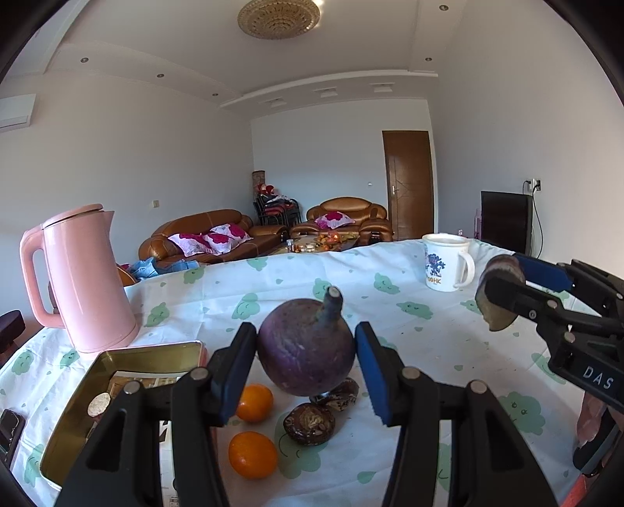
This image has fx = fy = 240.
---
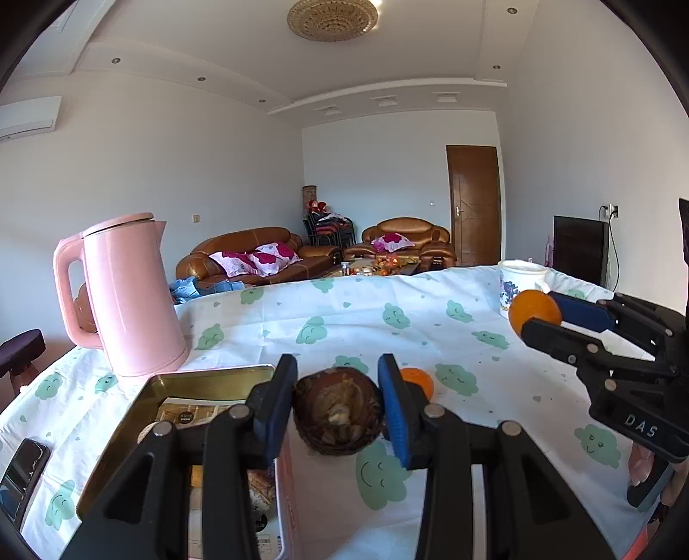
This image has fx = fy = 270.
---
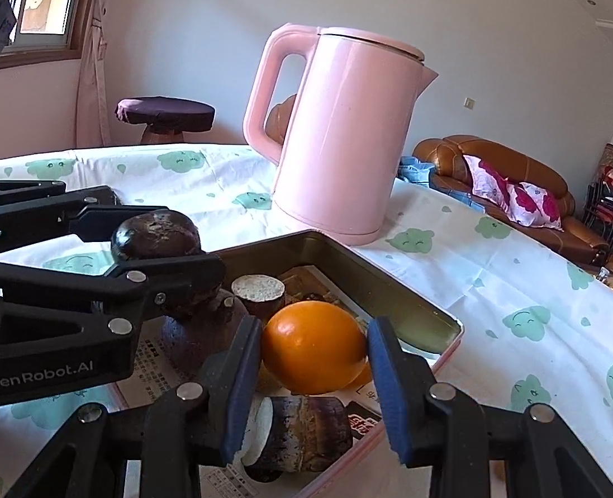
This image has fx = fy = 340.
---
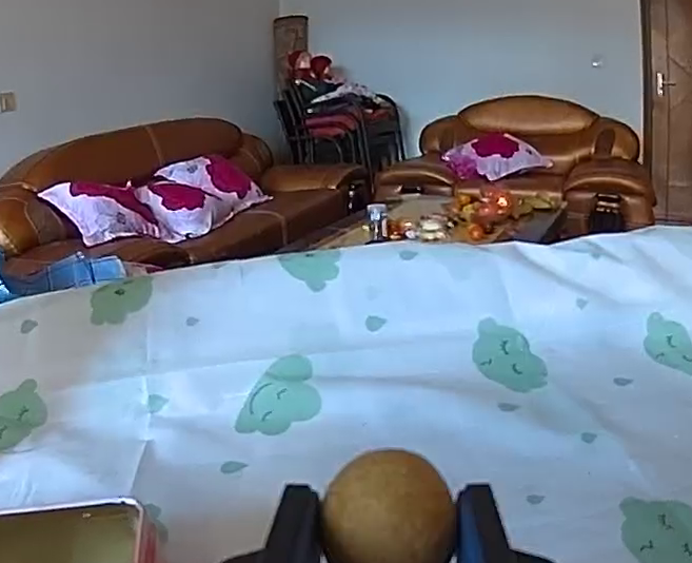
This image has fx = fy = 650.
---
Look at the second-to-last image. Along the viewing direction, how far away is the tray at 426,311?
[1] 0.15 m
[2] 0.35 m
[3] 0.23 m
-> 3
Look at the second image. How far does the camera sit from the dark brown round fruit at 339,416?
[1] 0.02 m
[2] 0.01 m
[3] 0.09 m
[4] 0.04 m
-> 3
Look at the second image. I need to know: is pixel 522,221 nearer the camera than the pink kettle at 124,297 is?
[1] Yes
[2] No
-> 2
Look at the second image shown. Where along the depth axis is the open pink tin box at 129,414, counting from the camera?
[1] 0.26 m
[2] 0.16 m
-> 2
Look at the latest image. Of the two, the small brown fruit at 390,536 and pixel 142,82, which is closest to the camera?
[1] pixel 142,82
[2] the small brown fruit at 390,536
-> 2
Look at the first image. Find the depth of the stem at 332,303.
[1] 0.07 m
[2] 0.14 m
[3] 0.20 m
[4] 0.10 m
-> 4
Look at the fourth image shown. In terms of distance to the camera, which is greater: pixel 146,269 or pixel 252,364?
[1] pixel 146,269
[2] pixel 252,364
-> 1
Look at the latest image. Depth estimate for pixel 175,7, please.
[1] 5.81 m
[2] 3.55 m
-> 2
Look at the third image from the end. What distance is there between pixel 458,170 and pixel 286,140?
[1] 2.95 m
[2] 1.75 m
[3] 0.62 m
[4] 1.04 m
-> 1
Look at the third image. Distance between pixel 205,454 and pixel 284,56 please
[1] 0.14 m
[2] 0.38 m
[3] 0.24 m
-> 2
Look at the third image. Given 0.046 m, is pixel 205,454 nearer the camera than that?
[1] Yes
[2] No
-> 2
